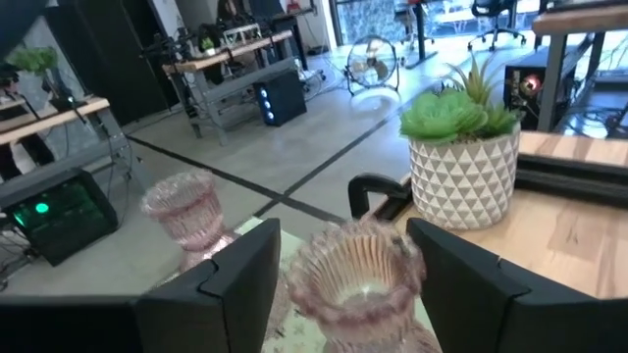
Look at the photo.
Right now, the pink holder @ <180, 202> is 87 mm from the gripper tips.
